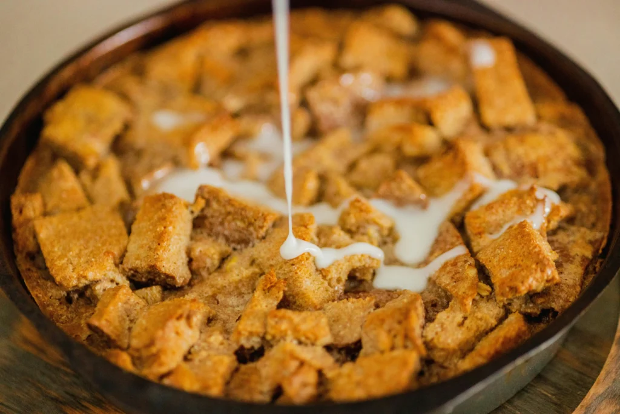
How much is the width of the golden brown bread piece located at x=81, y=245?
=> 3 cm
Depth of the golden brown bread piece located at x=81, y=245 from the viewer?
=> 37 cm
